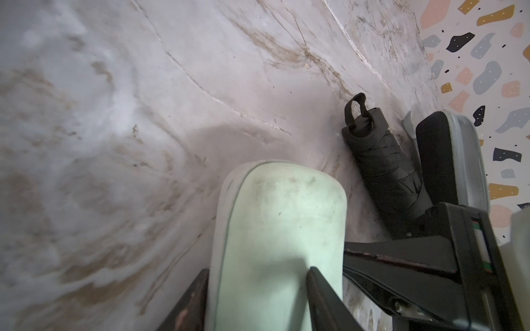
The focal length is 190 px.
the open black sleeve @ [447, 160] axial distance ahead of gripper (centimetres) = 15.0
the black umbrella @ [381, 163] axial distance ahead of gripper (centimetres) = 10.4
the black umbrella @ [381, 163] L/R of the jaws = right
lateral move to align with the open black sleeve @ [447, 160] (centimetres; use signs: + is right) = +23.2
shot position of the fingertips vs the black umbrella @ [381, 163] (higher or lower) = lower
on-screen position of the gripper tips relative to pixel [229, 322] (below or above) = above
